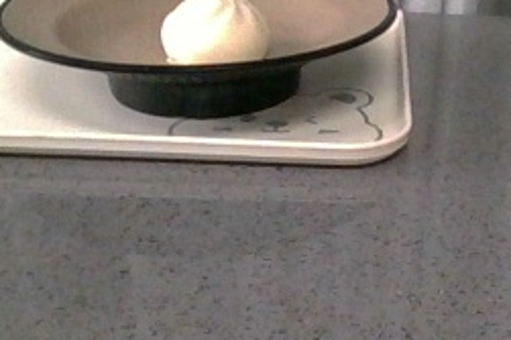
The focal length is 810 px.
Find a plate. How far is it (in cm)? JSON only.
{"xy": [96, 17], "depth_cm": 50.3}
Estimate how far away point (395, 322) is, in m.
0.295
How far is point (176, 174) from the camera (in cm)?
39.5
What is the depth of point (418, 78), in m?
0.523
